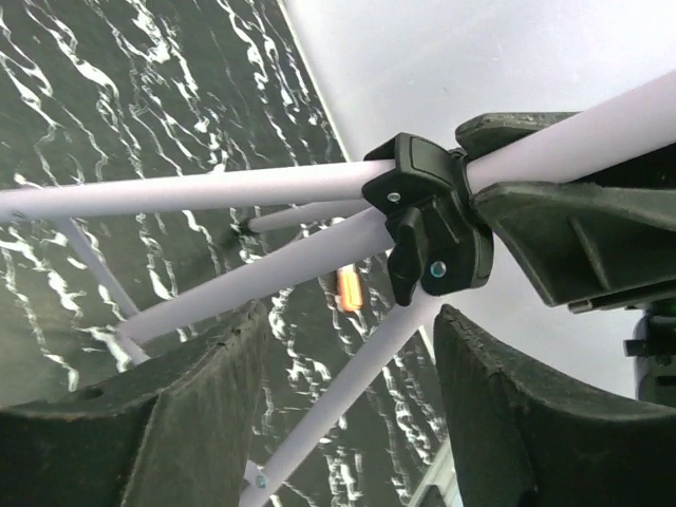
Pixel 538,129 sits 14.6cm from the camera.
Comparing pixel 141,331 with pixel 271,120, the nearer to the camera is pixel 141,331.
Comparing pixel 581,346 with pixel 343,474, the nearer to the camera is pixel 343,474.
